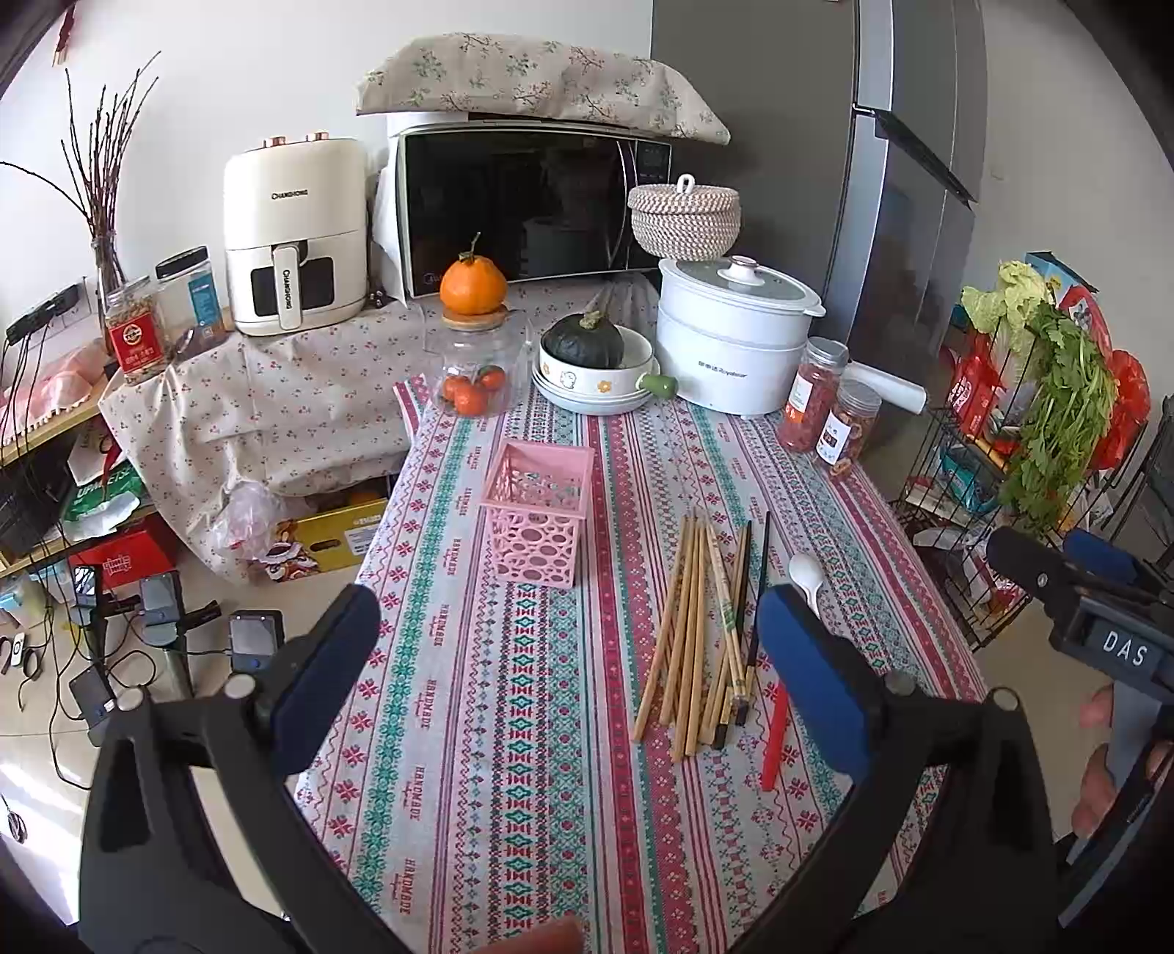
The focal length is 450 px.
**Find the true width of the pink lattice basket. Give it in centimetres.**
7.2 centimetres

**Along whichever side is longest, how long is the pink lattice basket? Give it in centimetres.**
11.8 centimetres

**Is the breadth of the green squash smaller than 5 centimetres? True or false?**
False

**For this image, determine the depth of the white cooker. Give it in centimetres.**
49.7 centimetres

